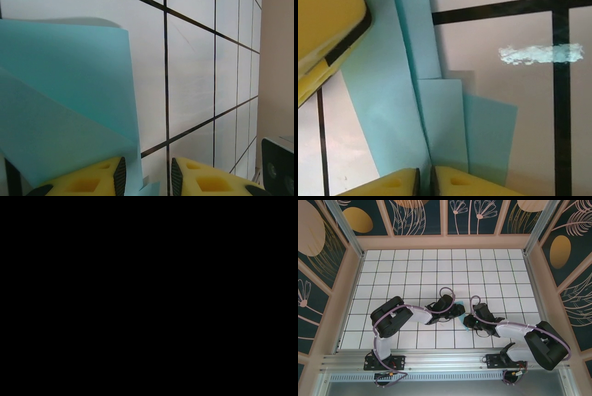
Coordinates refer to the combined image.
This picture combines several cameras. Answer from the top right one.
Would you say the blue sheet at 395,88 is left or right of the gripper?
left

up/down in my cam frame to face the blue sheet at 395,88
up

Could you estimate how far the blue sheet at 395,88 is from the camera? A rough figure will do.
4 inches

